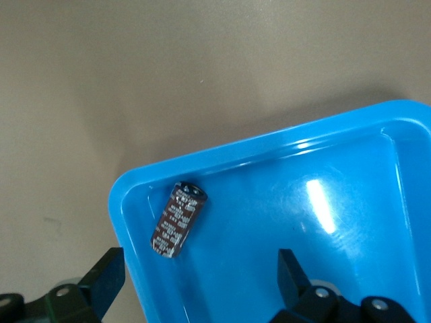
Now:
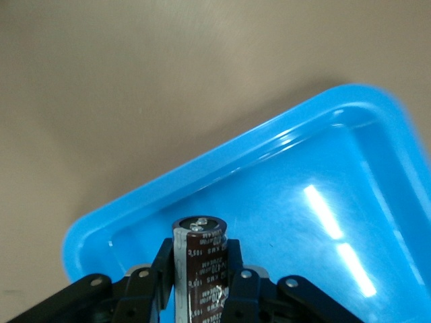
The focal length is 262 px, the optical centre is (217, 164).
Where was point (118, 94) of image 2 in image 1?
[182, 61]
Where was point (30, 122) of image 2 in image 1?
[92, 71]
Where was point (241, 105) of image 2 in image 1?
[297, 96]
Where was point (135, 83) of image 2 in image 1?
[201, 54]
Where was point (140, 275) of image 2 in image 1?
on the gripper
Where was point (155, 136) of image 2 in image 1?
[209, 109]
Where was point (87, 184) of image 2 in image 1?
[136, 140]
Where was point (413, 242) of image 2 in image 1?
[421, 252]
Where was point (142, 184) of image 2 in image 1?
[187, 150]
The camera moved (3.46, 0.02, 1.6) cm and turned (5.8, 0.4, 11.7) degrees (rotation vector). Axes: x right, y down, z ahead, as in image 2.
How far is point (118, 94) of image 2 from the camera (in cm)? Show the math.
Same point in image 1: (182, 61)
Lens distortion: small
Without the rotation = (182, 61) rotated by (-5.8, -0.4, -11.7) degrees = (164, 99)
Shift in x = 164 - 118 = 46 px
Pixels from centre = 164 - 217 = -53 px
Depth = (focal length · move right - pixels from centre · move ahead) / shift = (262 · 3.46 - (-53) · 1.6) / 46 = (906.52 - (-84.8)) / 46 = 991.32 / 46 = 21.6 cm
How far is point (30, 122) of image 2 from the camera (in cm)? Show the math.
Same point in image 1: (92, 71)
Lens distortion: small
Without the rotation = (92, 71) rotated by (-5.8, -0.4, -11.7) degrees = (80, 126)
Shift in x = 80 - 30 = 50 px
Pixels from centre = 80 - 217 = -137 px
Depth = (focal length · move right - pixels from centre · move ahead) / shift = (262 · 3.46 - (-137) · 1.6) / 50 = (906.52 - (-219.2)) / 50 = 1125.72 / 50 = 22.5 cm
